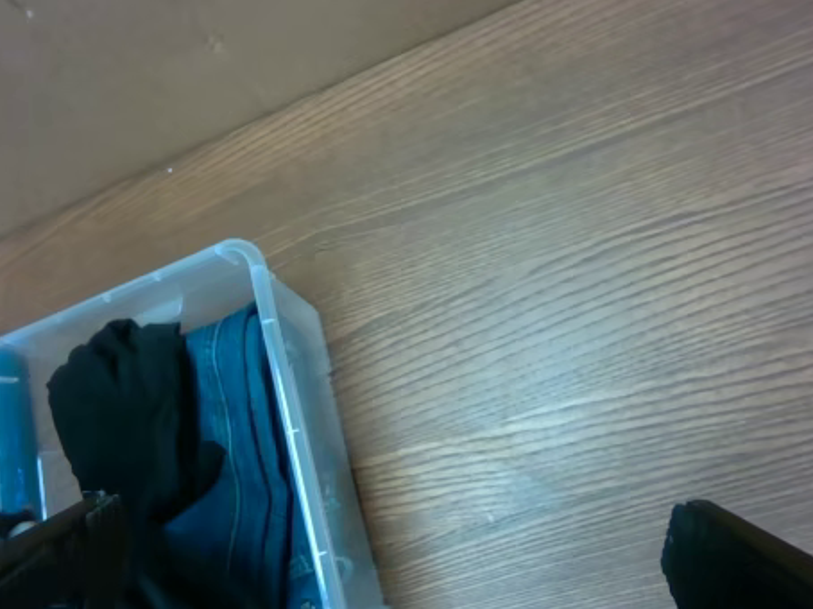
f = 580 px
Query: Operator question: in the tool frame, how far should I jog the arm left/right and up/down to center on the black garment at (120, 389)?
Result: Left 22.2 cm / down 17.4 cm
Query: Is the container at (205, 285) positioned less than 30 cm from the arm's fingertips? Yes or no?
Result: No
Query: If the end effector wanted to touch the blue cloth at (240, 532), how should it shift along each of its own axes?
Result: Left 12.2 cm / down 26.6 cm / forward 26.5 cm
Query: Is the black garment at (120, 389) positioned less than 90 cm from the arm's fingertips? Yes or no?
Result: Yes
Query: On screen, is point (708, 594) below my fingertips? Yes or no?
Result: Yes
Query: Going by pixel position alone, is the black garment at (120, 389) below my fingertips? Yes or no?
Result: No
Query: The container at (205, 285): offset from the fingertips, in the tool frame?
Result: Left 15.6 cm / down 10.0 cm / forward 36.3 cm
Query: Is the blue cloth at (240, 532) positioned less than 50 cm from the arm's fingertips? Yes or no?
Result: Yes
